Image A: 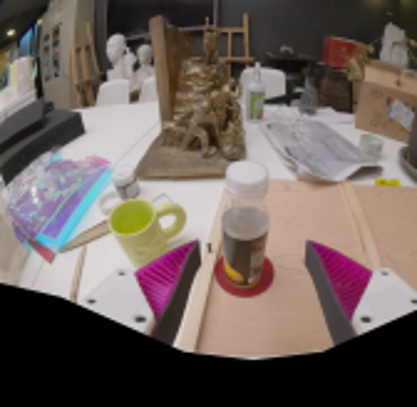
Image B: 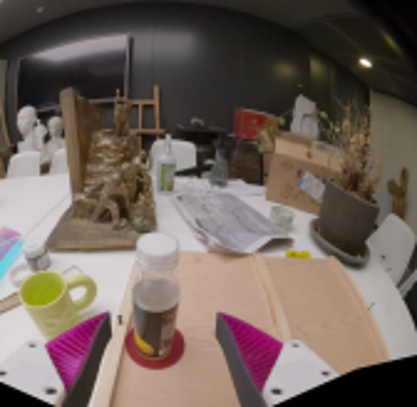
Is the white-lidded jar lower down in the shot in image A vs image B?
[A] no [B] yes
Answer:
A
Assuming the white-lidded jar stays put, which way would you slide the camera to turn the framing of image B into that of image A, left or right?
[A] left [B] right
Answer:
A
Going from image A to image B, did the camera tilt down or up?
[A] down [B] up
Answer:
B
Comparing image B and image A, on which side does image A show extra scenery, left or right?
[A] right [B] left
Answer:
B
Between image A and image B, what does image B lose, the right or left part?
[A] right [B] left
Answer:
B
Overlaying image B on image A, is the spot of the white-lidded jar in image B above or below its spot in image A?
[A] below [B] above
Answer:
A
